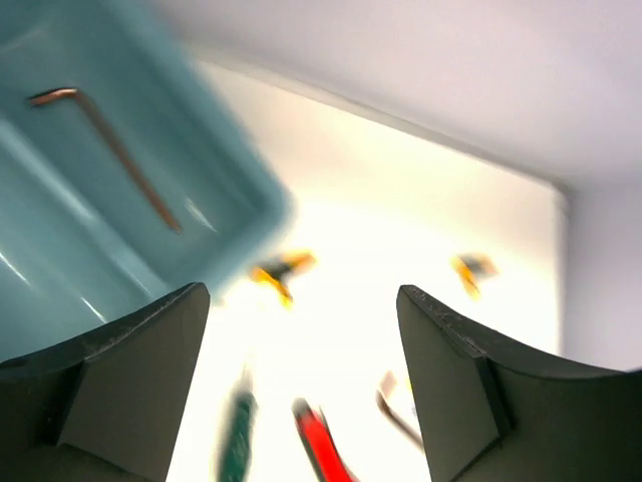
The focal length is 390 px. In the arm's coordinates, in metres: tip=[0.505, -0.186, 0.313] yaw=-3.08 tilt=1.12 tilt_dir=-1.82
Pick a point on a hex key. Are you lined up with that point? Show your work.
Hex key: at (67, 92)
Where the gripper would land if lowered vertically: (162, 299)
Error right in the image ≈ -0.097 m
Error up in the image ≈ 0.183 m
Image right, in the arm's axes = (cos(yaw), sin(yaw)) = (cos(-3.08), sin(-3.08)) = (-0.998, -0.062)
Image up, in the arm's axes = (-sin(yaw), cos(yaw)) = (0.062, -0.998)
Move = error right × image right + error up × image up = -0.097 × (-0.998, -0.062) + 0.183 × (0.062, -0.998) = (0.108, -0.177) m
Goal = tip + move = (0.505, -0.186) + (0.108, -0.177) = (0.613, -0.363) m
Distance to move = √(0.108² + (-0.177)²) = 0.207 m
Lined up (within 0.02 m)? 0.207 ≥ 0.02, so no
